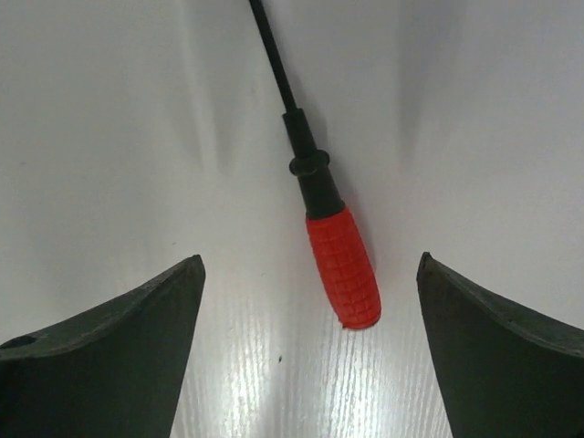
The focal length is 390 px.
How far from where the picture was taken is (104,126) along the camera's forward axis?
161mm

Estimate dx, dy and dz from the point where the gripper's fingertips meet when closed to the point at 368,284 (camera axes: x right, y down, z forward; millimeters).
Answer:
(25, 11, 17)

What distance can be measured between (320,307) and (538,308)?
0.108 metres

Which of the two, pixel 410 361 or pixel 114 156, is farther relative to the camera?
pixel 410 361

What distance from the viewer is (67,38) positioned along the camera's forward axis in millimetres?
148

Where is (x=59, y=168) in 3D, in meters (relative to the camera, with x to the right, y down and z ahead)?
(-0.097, -0.021, 0.170)

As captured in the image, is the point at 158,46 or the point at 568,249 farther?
the point at 568,249

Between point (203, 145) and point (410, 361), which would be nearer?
point (203, 145)

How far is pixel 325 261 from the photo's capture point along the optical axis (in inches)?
6.38

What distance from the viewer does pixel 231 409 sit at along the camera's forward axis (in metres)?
0.226

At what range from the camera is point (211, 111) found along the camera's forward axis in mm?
156

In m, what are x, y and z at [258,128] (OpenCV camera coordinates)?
(-0.013, -0.036, 0.157)

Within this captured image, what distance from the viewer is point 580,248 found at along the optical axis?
172 millimetres

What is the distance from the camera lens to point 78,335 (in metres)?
0.079

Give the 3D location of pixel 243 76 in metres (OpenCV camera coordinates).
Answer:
(-0.018, -0.054, 0.149)

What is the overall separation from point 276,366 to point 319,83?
0.145m

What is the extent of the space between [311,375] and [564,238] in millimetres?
142

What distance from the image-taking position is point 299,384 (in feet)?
0.709

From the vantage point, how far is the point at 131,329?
0.300 feet

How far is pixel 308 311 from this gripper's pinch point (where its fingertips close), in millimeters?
54

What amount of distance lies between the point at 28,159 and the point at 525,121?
203 millimetres

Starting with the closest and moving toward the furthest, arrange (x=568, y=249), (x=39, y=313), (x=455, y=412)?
(x=455, y=412) < (x=568, y=249) < (x=39, y=313)

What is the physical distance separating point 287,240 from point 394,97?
76mm

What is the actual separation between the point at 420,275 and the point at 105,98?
5.42 inches

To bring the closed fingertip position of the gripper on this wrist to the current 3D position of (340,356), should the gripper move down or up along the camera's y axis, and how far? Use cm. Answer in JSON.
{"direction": "down", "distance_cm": 5.5}

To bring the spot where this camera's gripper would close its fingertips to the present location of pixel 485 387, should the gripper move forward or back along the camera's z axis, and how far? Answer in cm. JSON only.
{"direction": "back", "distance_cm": 6.1}

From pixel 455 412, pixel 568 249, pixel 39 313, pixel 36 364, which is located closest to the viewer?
pixel 36 364
